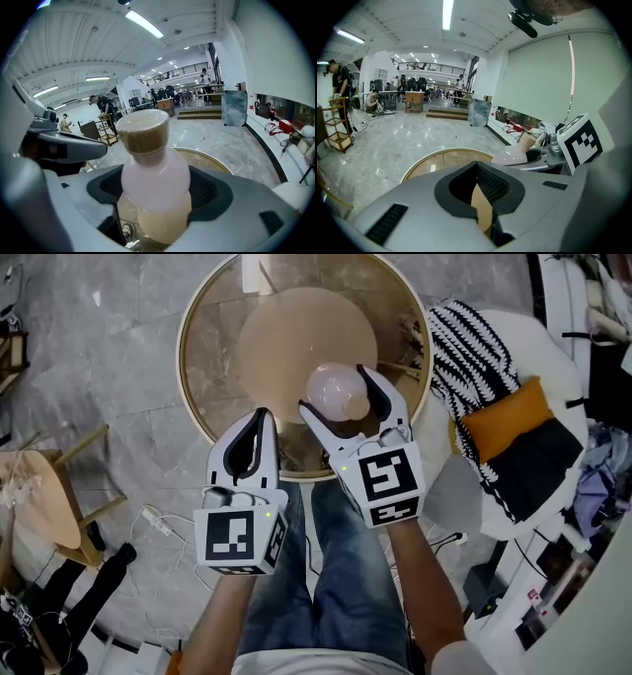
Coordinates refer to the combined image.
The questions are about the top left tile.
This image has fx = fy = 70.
1. What's the z-distance of the surface at (x=222, y=110) from the camera? I need it in feet.
5.0 ft
2. How far do you reckon the surface at (x=176, y=113) is from the surface at (x=205, y=79)? I need it in feet.
6.0 ft
3. Depth-wise, which is further back, the surface at (x=197, y=116) or the surface at (x=111, y=128)?
the surface at (x=197, y=116)
